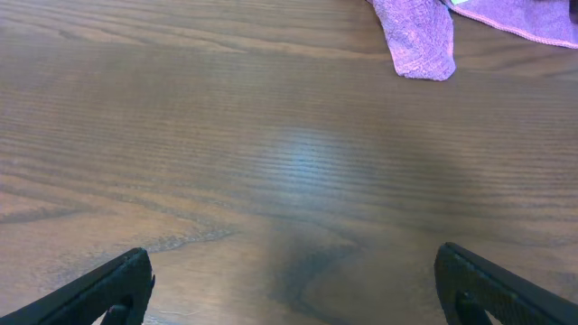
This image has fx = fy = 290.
| distant one of pixel column 313, row 223, pixel column 247, row 51 | pixel column 247, row 51 |
| deeper object, pixel column 337, row 88 vs pixel column 159, row 219 | pixel column 337, row 88 |
| camera depth of pixel column 228, row 170 (cm) | 22.5 |
| depth reading for pixel column 108, row 135 (cm) | 24.2 |
| pixel column 199, row 265 depth (from camera) (cm) | 18.9 |
| measured distance pixel column 108, row 135 to pixel column 247, row 51 (cm) | 15.0 |
